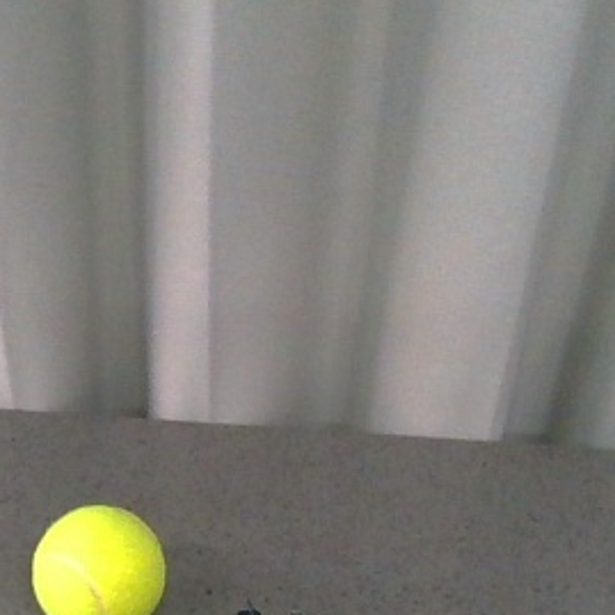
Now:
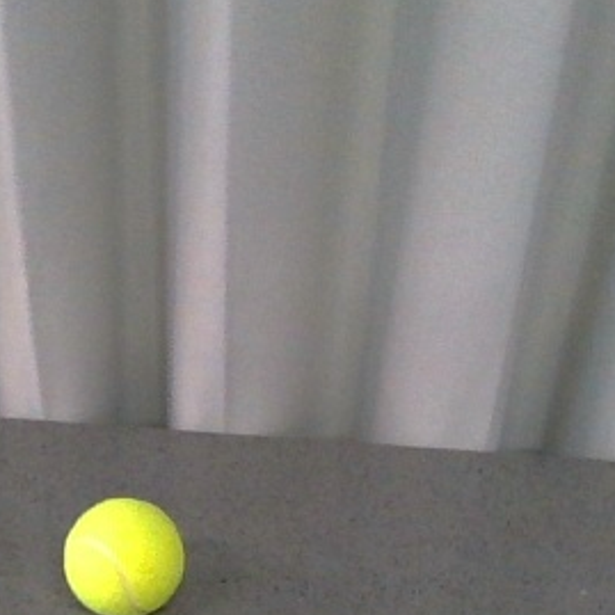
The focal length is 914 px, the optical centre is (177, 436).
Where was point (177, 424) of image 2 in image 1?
[158, 412]
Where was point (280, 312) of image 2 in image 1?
[268, 293]
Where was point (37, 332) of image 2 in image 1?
[5, 317]
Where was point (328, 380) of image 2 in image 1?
[319, 366]
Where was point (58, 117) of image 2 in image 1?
[23, 80]
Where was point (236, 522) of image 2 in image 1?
[222, 524]
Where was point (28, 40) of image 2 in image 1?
out of view
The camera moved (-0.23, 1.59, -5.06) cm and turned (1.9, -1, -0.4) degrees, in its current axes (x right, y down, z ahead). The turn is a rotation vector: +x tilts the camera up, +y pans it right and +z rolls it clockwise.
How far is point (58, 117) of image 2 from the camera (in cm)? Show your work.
Match in image 1: (23, 80)
Lens distortion: small
Without the rotation = (23, 80) rotated by (-1.9, 1, 0.4) degrees = (43, 114)
Shift in x = 43 − 58 = -15 px
Pixels from centre = 43 − 177 = -134 px
Depth = (focal length × move right − pixels from centre × move ahead) / shift = (914 × (-0.23) − (-134) × (-5.06)) / (-15) = (-210.22 − 678.04) / (-15) = -888.26 / (-15) = 59.2 cm
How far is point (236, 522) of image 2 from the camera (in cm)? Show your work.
Match in image 1: (222, 524)
Lens distortion: small
Without the rotation = (222, 524) rotated by (-1.9, 1, 0.4) degrees = (237, 555)
Shift in y = 555 − 522 = 33 px
Pixels from centre = 555 − 436 = 119 px
Depth = (focal length × move down − pixels from centre × move ahead) / shift = (914 × 1.59 − 119 × (-5.06)) / 33 = (1453.26 − (-602.14)) / 33 = 2055.4 / 33 = 62.3 cm
